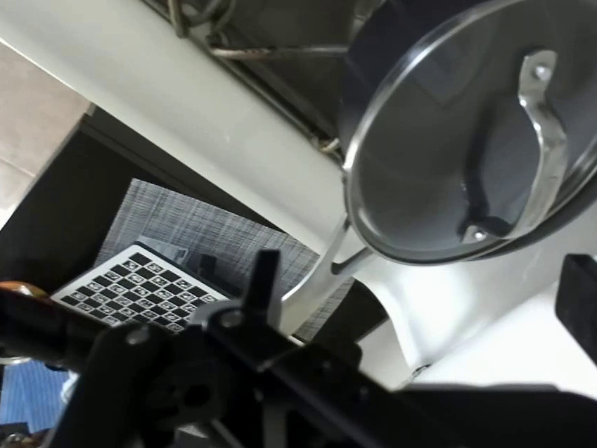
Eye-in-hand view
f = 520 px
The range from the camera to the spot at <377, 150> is 25.4 cm.
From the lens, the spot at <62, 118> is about 128.4 cm away.
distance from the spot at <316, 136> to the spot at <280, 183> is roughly 4.7 cm
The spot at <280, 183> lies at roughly 39.9 cm from the camera.
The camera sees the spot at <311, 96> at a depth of 36.8 cm.
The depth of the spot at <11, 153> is 132.5 cm.
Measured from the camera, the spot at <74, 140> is 54.9 cm away.
